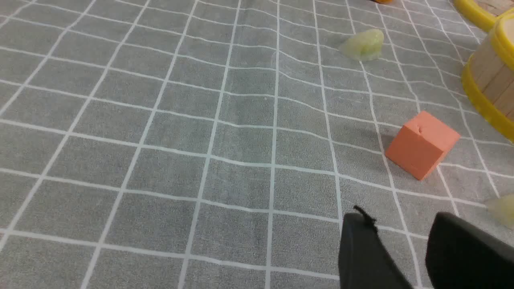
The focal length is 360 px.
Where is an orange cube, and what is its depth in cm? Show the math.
Position in the image: (421, 144)
Opposite edges: (404, 170), (439, 120)
Span in the image = sqrt((439 - 404)**2 + (170 - 120)**2) = 61 px
Physical span ~ 4.7 cm
Distance = focal length * physical span / span in the image = 360 * 4.7 / 61 = 27.7 cm
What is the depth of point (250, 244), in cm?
21.8
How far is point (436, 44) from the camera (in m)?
0.473
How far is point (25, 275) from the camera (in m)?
0.179
